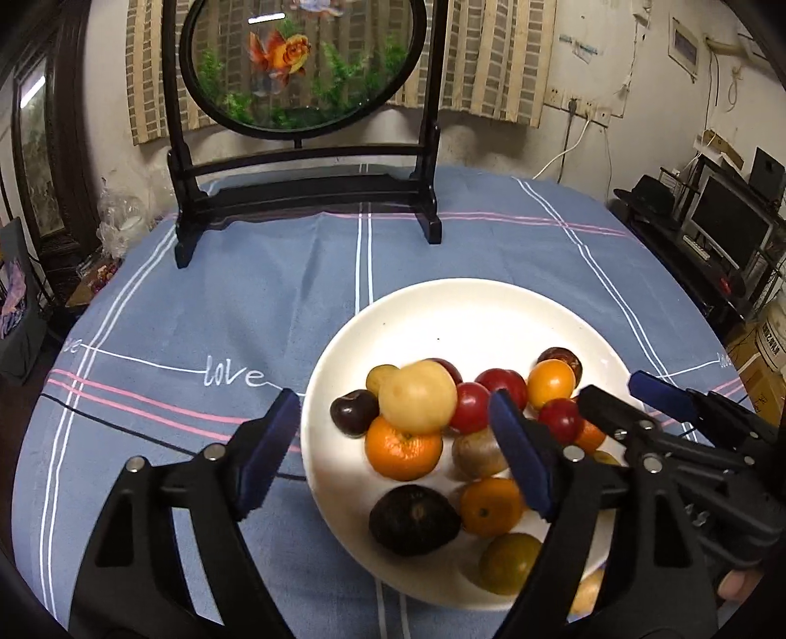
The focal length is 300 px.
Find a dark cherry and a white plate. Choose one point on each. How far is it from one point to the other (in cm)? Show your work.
Dark cherry: at (352, 413), depth ≈ 17.3 cm
White plate: at (470, 314), depth ≈ 25.9 cm
Difference in the image plane ≈ 10.9 cm
Depth difference = 25.9 − 17.3 = 8.6 cm
Total distance = √(difference in the image plane² + depth difference²) = √(10.9² + 8.6²) = 13.9 cm
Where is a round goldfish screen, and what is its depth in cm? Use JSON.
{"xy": [300, 64], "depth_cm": 25.4}
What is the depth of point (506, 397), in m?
0.105
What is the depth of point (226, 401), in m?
0.196
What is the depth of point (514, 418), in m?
0.094
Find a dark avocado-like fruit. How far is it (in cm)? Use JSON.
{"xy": [414, 518], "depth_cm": 13.1}
